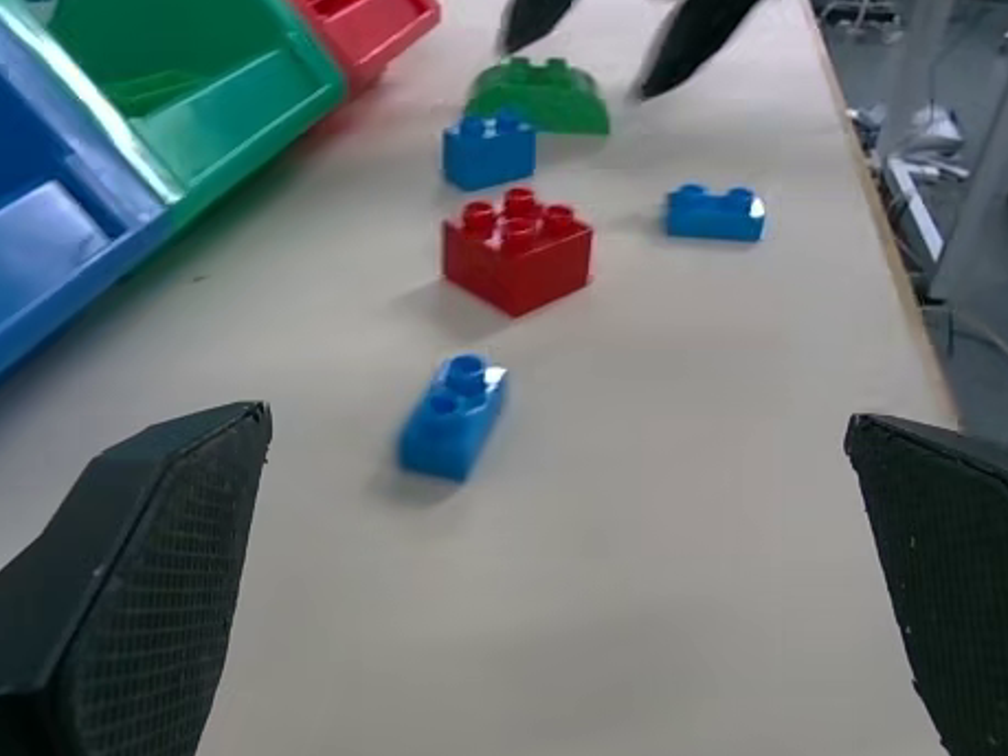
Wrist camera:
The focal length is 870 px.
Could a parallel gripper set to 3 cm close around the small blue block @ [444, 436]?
yes
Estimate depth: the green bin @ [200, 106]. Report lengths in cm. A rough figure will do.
25 cm
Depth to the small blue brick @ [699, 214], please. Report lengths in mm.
282 mm
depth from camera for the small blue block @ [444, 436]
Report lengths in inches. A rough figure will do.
7 in
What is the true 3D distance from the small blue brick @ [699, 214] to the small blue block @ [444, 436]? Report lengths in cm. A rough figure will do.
14 cm
